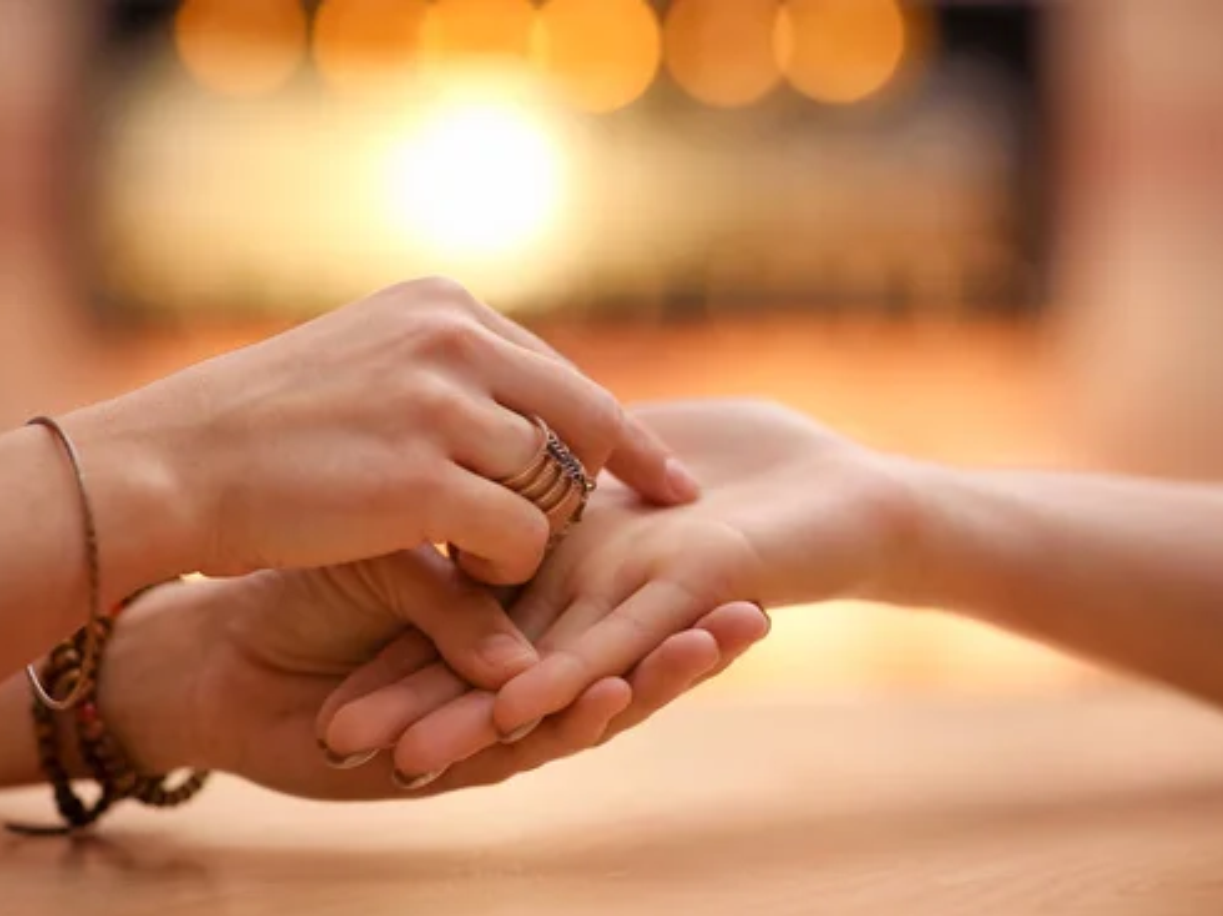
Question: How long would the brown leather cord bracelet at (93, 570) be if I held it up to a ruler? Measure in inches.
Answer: approx. 2.6 inches

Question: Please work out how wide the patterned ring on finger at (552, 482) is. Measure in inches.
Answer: approx. 0.8 inches

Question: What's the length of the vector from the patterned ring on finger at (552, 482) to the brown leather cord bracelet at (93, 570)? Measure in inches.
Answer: approx. 4.2 inches

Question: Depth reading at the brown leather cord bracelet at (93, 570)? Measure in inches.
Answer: approx. 21.7 inches

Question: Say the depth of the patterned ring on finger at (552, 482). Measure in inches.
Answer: approx. 23.4 inches

